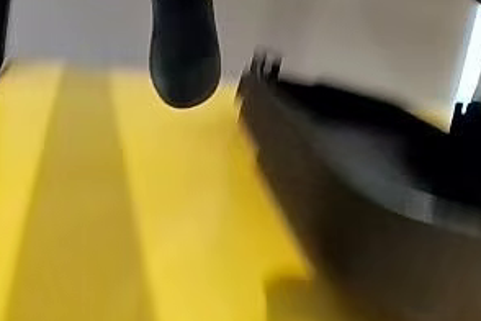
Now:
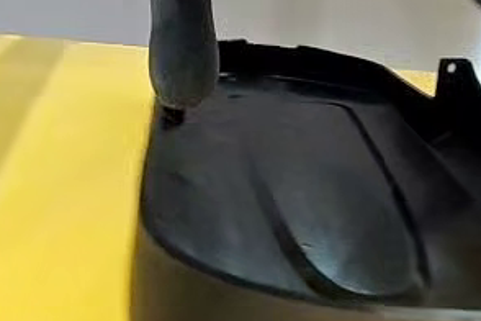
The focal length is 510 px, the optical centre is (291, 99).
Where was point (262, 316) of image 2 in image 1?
[397, 251]
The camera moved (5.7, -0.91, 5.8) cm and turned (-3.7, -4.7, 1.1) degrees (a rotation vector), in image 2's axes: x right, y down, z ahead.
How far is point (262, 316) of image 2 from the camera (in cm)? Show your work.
Match in image 1: (397, 251)
Lens distortion: small
Without the rotation = (397, 251) rotated by (3.7, 4.7, -1.1) degrees = (442, 216)
Disparity in x = 442 - 262 = 180 px
Pixels from centre = 442 - 291 = 151 px
Depth = (focal length * move right - pixels from centre * move ahead) / disparity = (510 * 5.7 - 151 * 5.8) / 180 = (2907 - 875.8) / 180 = 2031.2 / 180 = 11.3 cm
